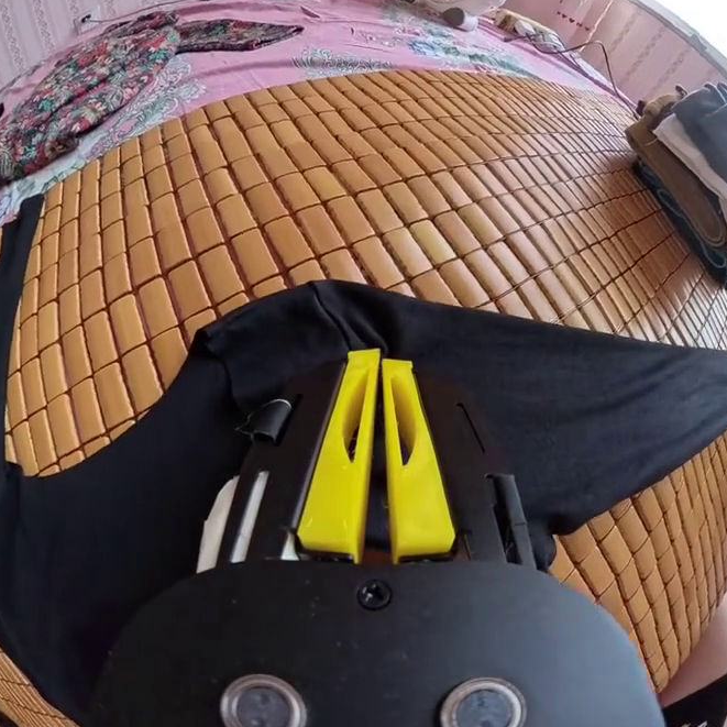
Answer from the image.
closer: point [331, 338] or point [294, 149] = Point [331, 338]
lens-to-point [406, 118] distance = 25 cm
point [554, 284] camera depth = 21 cm
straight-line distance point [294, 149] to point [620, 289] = 32 cm
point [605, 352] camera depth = 20 cm
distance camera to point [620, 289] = 22 cm
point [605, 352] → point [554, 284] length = 7 cm
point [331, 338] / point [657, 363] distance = 29 cm
